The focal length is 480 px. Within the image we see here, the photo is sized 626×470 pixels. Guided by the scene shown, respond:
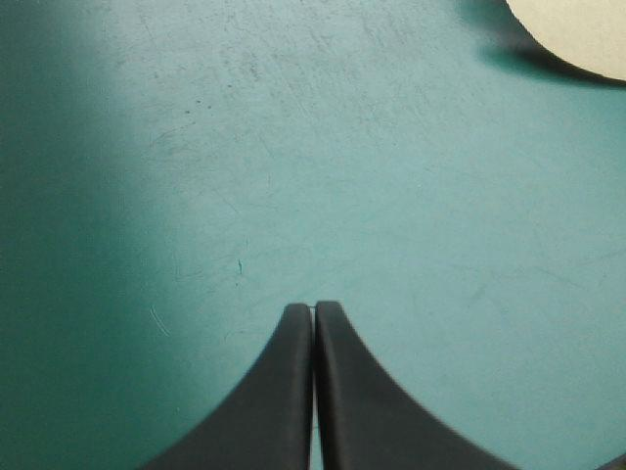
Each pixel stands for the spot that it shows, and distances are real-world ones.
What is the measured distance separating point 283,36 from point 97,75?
0.490 feet

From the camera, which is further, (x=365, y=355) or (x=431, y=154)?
(x=431, y=154)

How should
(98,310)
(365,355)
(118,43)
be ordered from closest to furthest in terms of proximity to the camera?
(365,355) → (98,310) → (118,43)

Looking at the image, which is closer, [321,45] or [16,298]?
[16,298]

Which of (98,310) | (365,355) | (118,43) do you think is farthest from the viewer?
(118,43)

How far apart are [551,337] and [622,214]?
107 millimetres

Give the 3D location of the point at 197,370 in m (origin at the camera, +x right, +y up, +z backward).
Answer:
(-0.058, -0.082, -0.250)

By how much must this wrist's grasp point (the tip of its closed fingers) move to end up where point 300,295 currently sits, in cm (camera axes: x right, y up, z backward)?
(-0.6, -1.7, -15.6)

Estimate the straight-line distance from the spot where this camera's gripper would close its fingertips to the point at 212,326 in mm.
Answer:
157

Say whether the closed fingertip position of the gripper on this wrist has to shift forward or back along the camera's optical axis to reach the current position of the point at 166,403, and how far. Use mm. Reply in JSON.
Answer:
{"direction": "forward", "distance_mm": 121}

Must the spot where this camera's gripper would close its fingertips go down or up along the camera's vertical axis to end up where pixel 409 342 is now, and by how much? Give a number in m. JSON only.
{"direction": "down", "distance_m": 0.040}

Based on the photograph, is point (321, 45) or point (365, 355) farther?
point (321, 45)

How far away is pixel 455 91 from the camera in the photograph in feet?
1.242

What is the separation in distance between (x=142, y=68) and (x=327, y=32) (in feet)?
0.505

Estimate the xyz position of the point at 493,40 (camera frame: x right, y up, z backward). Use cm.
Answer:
(15.7, 14.5, -41.7)

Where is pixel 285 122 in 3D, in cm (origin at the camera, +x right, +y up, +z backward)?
(-1.7, 6.4, -35.2)

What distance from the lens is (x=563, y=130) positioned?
0.358m

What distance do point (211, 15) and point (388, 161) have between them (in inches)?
8.15

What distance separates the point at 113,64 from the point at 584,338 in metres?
0.367

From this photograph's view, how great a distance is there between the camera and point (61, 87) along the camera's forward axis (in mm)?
357

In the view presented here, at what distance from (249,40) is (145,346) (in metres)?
0.260

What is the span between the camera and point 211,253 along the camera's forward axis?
289mm

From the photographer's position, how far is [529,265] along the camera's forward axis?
293 millimetres

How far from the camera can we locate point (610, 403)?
24.9 cm

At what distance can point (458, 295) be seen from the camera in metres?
0.280

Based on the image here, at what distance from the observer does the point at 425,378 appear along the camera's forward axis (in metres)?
0.252

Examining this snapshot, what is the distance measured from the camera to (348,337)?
9.6 centimetres
